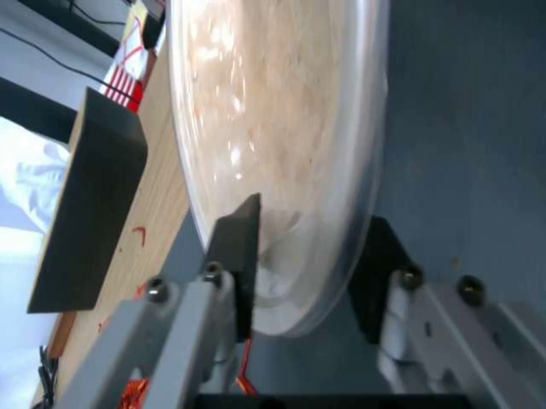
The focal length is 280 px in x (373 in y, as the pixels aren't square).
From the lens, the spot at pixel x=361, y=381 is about 13 cm away.
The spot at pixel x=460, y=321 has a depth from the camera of 7 cm.
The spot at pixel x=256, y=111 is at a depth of 13 cm.
